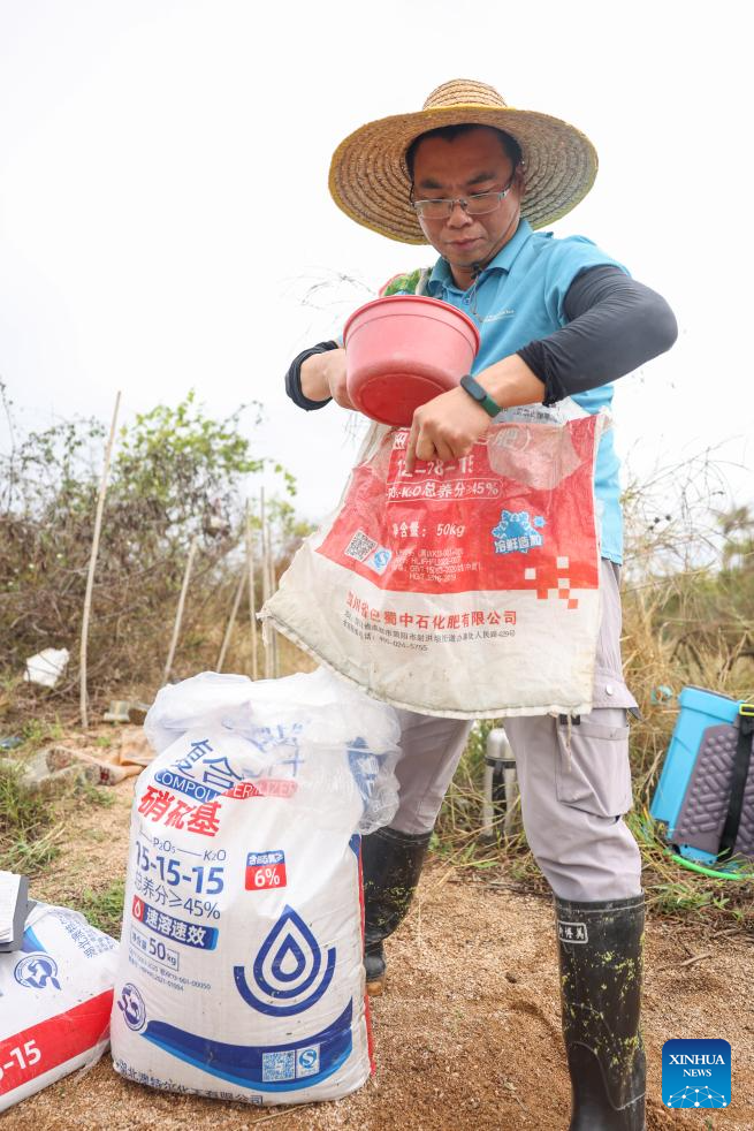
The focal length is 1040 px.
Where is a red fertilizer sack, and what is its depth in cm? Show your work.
Position in the image: (458, 574)
Edge pixels: (292, 639), (596, 522)
Apparent size = √((596 − 292)² + (639 − 522)²) = 326 px
Actual size ≈ 45.0 cm
Distance from the camera = focal length × actual size ÷ apparent size = 1040 × 45.0 ÷ 326 = 143.6 cm
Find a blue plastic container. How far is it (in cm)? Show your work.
Position in the image: (686, 757)
Edge pixels: (670, 840), (705, 690)
Apparent size = √((705 − 670)² + (840 − 690)²) = 154 px
Actual size ≈ 36.5 cm
Distance from the camera = focal length × actual size ÷ apparent size = 1040 × 36.5 ÷ 154 = 246.5 cm
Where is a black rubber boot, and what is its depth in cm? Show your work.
Position in the image: (387, 892)
Edge pixels: (368, 992), (398, 833)
Apparent size = √((398 − 368)² + (992 − 833)²) = 162 px
Actual size ≈ 27.7 cm
Distance from the camera = focal length × actual size ÷ apparent size = 1040 × 27.7 ÷ 162 = 177.8 cm
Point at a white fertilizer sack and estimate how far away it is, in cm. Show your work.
Position in the image: (253, 889)
Edge pixels: (226, 1097), (278, 682)
Apparent size = √((278 − 226)² + (1097 − 682)²) = 418 px
Actual size ≈ 60.5 cm
Distance from the camera = focal length × actual size ÷ apparent size = 1040 × 60.5 ÷ 418 = 150.5 cm
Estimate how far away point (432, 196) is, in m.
1.54
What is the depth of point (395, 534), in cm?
149.8
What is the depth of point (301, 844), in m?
1.51
